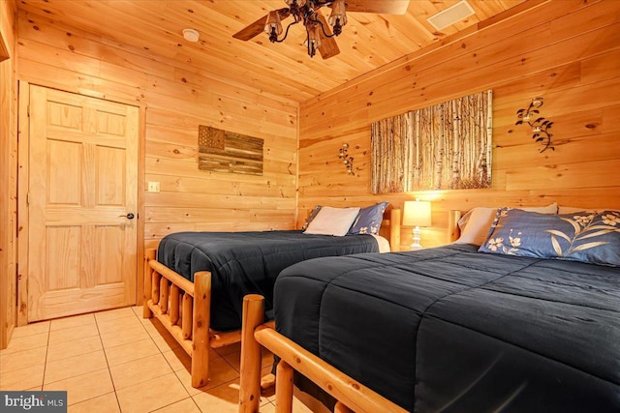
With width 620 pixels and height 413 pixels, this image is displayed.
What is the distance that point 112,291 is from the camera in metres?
2.91

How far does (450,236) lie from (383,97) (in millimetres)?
1687

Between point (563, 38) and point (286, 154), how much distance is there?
3.04 metres

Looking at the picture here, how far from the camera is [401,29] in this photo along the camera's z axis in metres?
2.68

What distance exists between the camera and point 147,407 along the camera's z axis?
1.54 meters

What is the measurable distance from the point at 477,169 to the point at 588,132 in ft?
2.38

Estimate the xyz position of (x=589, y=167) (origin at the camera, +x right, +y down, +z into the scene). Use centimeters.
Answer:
(191, -26, 208)

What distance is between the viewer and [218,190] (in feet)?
11.9

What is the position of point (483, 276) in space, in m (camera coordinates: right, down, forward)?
(0.67, 0.27, 1.18)

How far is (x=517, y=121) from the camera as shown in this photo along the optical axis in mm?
2387

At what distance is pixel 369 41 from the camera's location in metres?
2.86

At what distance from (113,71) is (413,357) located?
11.4 feet

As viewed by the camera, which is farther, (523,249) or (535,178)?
(535,178)

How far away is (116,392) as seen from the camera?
1.66 m

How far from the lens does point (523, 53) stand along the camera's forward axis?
7.80 ft

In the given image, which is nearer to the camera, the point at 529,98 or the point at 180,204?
the point at 529,98

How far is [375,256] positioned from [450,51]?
91.8 inches

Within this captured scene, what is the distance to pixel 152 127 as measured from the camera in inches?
124

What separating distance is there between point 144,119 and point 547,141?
3.55m

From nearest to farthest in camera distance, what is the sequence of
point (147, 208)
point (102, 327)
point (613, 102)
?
point (613, 102), point (102, 327), point (147, 208)

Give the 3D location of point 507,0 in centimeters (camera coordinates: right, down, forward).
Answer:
(150, -157, 233)

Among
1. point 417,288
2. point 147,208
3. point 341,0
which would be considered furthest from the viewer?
point 147,208

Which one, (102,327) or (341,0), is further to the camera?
(102,327)
